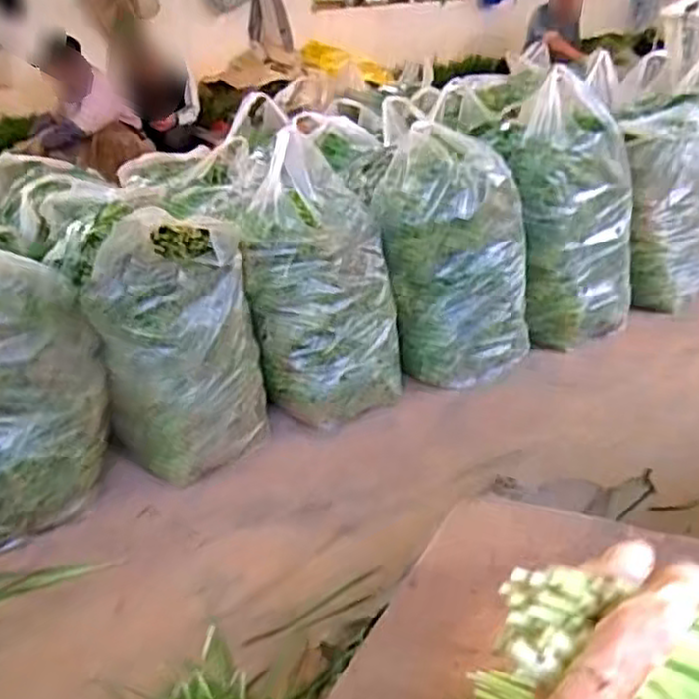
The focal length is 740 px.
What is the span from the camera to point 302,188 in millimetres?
1456

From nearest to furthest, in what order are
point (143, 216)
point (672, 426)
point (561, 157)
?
point (143, 216), point (672, 426), point (561, 157)

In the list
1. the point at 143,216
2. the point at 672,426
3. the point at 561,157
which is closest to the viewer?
the point at 143,216

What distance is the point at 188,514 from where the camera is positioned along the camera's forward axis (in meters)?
1.398

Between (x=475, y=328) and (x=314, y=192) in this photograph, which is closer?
(x=314, y=192)

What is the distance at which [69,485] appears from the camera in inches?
52.72

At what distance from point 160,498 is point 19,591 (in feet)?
0.971

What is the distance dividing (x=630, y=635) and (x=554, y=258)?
154.1cm

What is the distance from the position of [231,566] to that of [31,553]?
37.6 cm

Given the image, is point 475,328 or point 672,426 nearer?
point 672,426

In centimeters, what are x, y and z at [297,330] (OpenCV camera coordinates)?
(-10.5, -3.9, 150.7)

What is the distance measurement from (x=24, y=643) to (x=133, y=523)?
307mm

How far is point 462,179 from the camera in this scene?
155.6 cm

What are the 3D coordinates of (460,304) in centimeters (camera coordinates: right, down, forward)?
(24.7, -9.9, 163.6)

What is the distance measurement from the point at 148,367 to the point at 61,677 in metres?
0.536

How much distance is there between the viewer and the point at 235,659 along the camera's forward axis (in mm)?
1015

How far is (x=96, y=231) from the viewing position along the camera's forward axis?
1338 mm

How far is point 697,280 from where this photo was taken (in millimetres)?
1934

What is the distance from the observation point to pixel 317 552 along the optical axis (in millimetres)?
1270

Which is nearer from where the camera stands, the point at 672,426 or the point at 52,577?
the point at 52,577

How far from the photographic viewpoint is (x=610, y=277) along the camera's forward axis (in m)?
1.776

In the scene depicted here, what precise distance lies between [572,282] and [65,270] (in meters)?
1.123

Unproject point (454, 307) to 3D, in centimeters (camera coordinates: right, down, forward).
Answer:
(23.1, -9.2, 163.3)
